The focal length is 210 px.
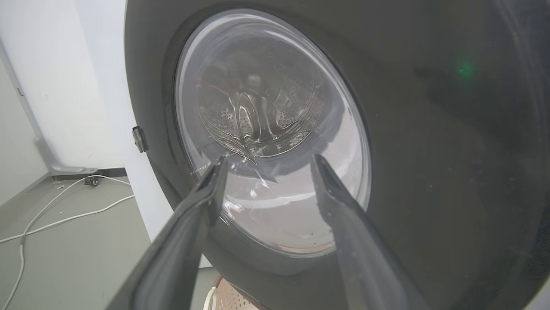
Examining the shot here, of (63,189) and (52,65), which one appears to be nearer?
(52,65)

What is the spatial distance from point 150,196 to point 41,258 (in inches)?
23.23

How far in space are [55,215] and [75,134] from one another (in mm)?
371

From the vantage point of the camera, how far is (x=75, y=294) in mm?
559

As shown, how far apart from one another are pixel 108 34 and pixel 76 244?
77.7 centimetres

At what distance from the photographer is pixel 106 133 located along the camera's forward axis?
975 millimetres

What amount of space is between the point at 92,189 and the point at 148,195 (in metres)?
0.799

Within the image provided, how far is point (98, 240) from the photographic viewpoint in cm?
73.2

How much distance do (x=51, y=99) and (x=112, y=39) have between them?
891 millimetres

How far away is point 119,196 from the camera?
3.117 feet

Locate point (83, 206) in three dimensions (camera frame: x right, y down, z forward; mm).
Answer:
(-831, 250, 890)

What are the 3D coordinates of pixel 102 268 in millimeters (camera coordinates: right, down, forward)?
(-538, 372, 635)

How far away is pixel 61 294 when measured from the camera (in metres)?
0.555

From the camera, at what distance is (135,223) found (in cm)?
80.7

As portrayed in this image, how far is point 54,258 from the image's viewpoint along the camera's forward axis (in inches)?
25.97

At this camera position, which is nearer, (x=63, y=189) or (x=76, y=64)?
(x=76, y=64)

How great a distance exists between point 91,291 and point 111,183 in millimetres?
604

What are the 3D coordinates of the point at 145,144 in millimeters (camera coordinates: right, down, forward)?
(-238, -9, 388)

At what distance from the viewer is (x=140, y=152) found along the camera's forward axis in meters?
0.392

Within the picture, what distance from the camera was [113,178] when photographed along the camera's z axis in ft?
3.534
